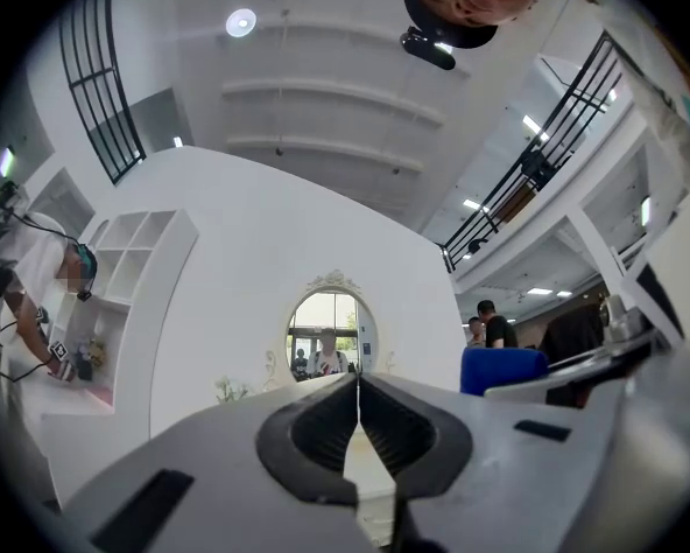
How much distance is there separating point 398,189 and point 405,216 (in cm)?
96.2

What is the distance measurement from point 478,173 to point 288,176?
5.045m

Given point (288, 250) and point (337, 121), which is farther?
point (337, 121)

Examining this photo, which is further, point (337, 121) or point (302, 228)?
point (337, 121)

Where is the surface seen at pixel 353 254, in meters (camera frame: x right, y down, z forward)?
(0.056, -0.141, 1.140)

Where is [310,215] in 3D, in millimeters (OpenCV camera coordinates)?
(-258, -459, 1275)

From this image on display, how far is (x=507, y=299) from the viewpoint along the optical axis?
3.681 meters

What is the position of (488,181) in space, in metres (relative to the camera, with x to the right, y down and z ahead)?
(4.056, -2.779, 3.795)

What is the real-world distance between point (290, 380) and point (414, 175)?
5475 mm

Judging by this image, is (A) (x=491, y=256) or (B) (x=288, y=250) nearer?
(B) (x=288, y=250)

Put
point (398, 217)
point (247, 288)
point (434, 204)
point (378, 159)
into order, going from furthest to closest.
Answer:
point (398, 217) → point (434, 204) → point (378, 159) → point (247, 288)

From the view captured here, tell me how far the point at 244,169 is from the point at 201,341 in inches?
63.65

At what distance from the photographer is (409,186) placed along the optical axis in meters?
4.699

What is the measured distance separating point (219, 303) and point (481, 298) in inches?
189.83

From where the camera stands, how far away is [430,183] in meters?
4.438

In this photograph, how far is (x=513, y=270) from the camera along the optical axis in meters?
2.597

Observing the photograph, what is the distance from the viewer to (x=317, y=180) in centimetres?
467.4

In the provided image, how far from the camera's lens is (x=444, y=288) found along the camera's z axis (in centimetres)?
117.0

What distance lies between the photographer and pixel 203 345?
28.06 inches

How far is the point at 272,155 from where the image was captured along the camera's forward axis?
159.58 inches

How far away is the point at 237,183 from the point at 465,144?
5.109 m

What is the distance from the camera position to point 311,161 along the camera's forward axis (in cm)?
425.6

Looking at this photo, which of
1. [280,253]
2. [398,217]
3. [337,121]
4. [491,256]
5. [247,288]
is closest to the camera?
[247,288]
